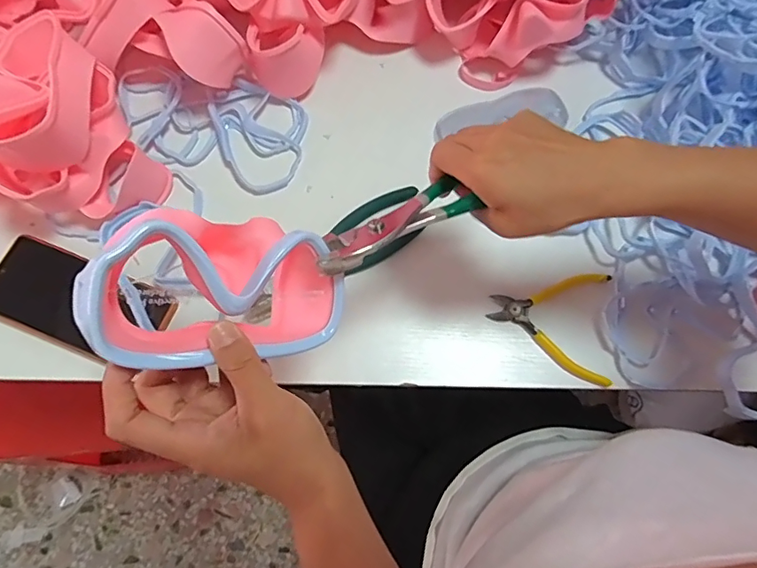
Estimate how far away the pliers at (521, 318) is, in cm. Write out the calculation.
Edge pixels: (489, 296), (611, 384)
Real span across the view ≈ 14.3 cm
Span in the image = √((611 - 489)² + (384 - 296)²) = 150 px
Focal length ≈ 500 px
Distance = focal length × real span / span in the image = 500 × 14.3 / 150 = 47.7 cm
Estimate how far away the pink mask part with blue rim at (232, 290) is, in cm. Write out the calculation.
Edge pixels: (73, 288), (343, 288)
Real span across the view ≈ 15.9 cm
Span in the image = 343 - 73 = 270 px
Distance = focal length × real span / span in the image = 500 × 15.9 / 270 = 29.4 cm
